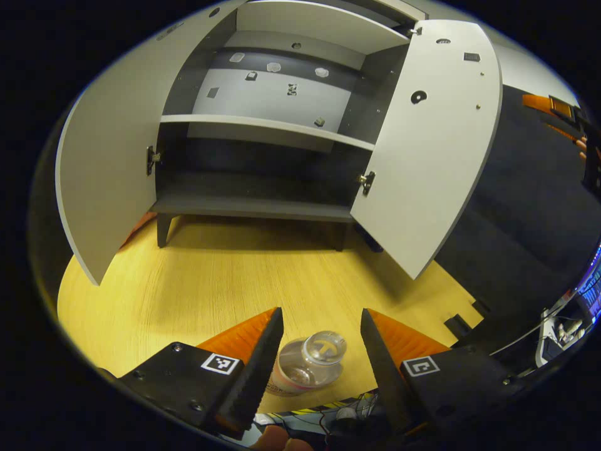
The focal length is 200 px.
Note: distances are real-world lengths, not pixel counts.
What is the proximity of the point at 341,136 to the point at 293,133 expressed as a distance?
0.254m

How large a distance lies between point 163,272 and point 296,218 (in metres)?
0.307

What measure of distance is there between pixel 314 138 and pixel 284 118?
12.8cm

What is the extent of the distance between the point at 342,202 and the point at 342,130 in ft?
0.950

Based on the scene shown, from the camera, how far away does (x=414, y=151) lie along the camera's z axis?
279 millimetres

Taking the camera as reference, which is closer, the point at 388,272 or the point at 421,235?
the point at 421,235

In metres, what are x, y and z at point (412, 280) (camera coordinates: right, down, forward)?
(0.282, 0.162, 0.435)

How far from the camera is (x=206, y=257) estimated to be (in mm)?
390

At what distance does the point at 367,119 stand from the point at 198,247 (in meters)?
0.547

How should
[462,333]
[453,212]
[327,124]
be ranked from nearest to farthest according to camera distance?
[453,212] → [462,333] → [327,124]

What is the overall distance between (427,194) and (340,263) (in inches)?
10.78

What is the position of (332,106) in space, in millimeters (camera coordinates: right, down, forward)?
(90, -452, 551)

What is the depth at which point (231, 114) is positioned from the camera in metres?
0.510

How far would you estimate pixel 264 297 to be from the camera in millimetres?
334

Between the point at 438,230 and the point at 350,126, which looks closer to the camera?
the point at 438,230

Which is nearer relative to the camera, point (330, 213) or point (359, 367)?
point (359, 367)

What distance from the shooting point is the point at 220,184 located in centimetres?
45.6

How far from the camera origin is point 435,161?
0.785 feet

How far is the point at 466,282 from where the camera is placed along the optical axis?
0.729 meters

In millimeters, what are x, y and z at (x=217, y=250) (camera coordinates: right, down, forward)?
(-187, 61, 418)

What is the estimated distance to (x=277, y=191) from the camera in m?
0.482

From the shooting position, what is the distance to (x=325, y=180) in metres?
0.612

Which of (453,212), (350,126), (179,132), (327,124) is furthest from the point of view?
(327,124)
